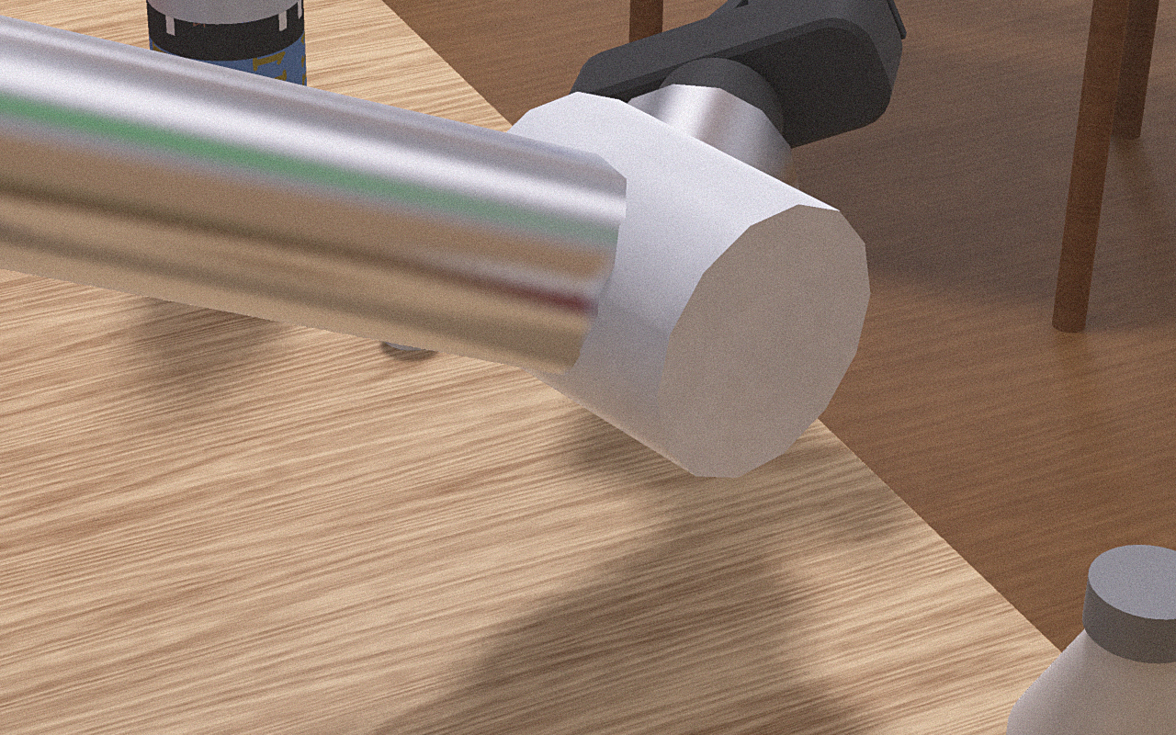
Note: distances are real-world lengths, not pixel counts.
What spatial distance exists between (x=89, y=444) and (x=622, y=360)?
0.264 metres

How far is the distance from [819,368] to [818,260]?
0.040 meters

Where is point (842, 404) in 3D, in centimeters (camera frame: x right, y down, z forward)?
(20.6, 3.0, 217.0)

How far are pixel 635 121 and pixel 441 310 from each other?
0.327 feet

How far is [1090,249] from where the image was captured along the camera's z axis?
7.323 feet

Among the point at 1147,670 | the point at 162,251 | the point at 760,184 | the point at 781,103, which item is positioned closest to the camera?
the point at 1147,670

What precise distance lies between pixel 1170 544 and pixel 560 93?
34.68 inches

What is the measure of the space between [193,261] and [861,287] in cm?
21.2

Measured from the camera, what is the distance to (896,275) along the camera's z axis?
2.351 m

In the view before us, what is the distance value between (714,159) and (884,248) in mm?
1588

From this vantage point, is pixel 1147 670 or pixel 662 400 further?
pixel 662 400

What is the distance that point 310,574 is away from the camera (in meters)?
0.909

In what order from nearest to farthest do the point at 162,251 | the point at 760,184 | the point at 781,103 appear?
the point at 162,251
the point at 760,184
the point at 781,103

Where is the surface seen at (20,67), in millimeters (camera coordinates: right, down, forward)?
(-152, -80, 721)

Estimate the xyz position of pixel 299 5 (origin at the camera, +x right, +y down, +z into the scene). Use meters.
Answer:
(-0.111, -0.139, 1.032)

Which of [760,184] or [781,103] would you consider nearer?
[760,184]

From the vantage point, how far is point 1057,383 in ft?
7.230

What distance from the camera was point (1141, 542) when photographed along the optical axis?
2014 millimetres

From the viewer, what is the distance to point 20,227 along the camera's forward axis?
2.382 ft

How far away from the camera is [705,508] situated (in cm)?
94.7

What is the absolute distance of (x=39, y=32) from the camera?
73.6cm

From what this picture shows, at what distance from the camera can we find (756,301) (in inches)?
31.47
